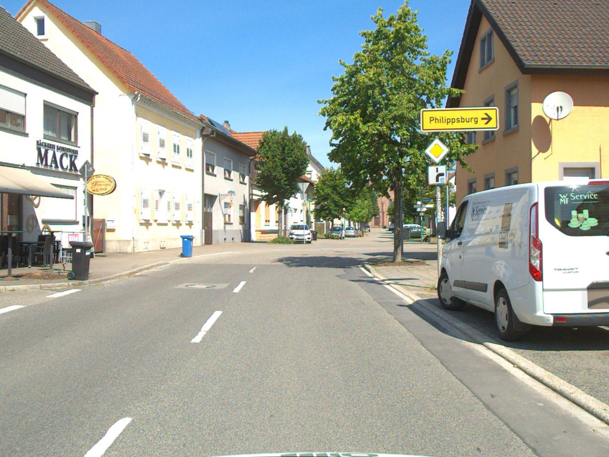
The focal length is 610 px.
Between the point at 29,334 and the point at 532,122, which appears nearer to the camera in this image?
the point at 29,334

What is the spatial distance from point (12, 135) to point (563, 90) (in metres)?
17.8

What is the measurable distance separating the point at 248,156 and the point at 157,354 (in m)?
43.4

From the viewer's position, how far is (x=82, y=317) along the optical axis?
33.1 feet

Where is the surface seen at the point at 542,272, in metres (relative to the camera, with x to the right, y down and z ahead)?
(2.72, 0.48, 7.07)

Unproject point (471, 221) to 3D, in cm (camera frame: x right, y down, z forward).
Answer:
(262, -10, 973)

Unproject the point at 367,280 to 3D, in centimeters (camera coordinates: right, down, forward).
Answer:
(175, 138, 1719)

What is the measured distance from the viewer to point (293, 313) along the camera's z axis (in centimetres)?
1068

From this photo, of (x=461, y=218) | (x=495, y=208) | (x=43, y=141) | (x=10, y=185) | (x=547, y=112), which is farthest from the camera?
(x=43, y=141)

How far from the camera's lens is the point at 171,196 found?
3362 centimetres

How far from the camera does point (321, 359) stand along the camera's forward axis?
7.09 metres

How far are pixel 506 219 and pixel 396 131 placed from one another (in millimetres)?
11534

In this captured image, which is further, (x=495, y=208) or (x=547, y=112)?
(x=547, y=112)

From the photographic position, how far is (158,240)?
104 feet

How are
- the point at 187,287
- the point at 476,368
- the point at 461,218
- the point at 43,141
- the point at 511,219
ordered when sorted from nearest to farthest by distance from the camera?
the point at 476,368
the point at 511,219
the point at 461,218
the point at 187,287
the point at 43,141

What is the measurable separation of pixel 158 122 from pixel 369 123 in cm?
1461

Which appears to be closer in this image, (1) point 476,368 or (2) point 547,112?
(1) point 476,368

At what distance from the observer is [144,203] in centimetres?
3006

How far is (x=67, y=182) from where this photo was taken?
2319 centimetres

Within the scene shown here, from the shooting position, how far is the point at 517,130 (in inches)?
826

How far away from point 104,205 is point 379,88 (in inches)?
605

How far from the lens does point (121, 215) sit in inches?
1138

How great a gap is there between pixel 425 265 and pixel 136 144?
618 inches
